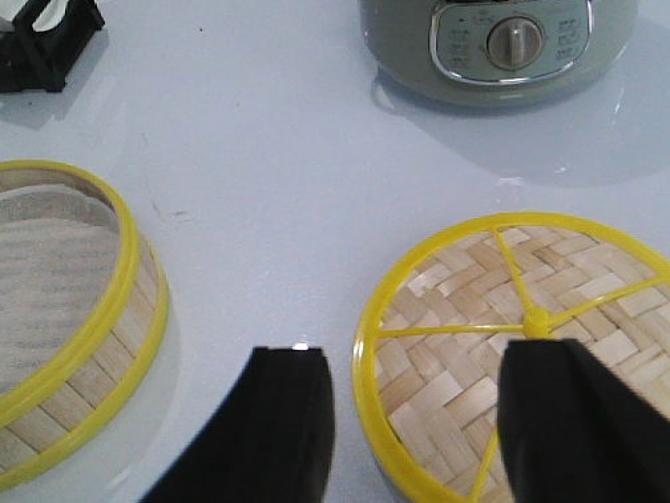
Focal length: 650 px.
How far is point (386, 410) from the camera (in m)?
0.369
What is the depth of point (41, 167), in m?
0.465
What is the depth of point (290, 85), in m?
0.610
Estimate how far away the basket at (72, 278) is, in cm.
43.4
